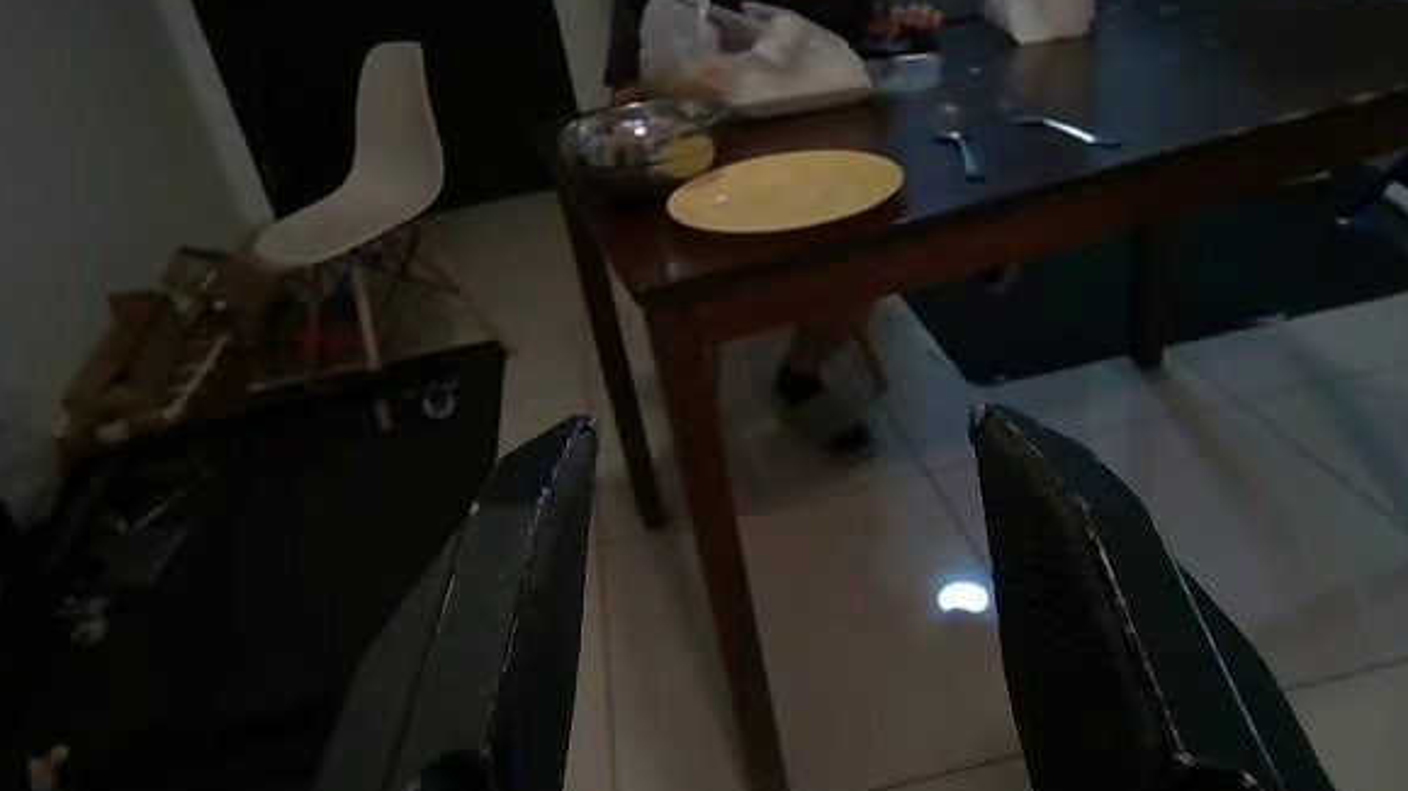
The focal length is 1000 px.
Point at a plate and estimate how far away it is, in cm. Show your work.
Location: (803, 188)
Opposite edges: (669, 206), (903, 177)
Apparent size = sqrt((903 - 669)^2 + (206 - 177)^2) = 236 px
Real size ≈ 20.6 cm
Depth = focal length * real size / apparent size = 1000 * 20.6 / 236 = 87.3 cm
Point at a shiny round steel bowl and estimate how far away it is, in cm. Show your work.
Location: (635, 149)
Opposite edges: (560, 148), (713, 148)
Apparent size = 713 - 560 = 153 px
Real size ≈ 15.1 cm
Depth = focal length * real size / apparent size = 1000 * 15.1 / 153 = 98.7 cm
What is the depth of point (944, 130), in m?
0.99
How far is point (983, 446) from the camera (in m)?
0.11
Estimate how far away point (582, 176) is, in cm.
95.2
